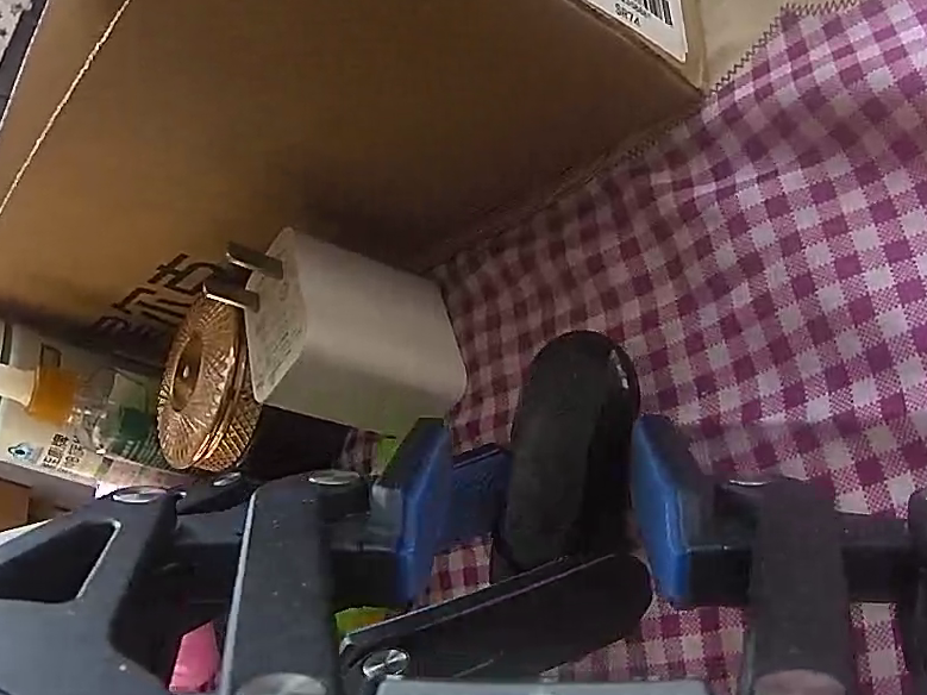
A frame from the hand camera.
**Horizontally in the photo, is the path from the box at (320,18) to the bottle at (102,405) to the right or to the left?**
Left

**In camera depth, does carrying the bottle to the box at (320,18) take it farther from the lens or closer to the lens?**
Closer

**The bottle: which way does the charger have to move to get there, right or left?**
Left

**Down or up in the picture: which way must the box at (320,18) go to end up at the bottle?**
Down

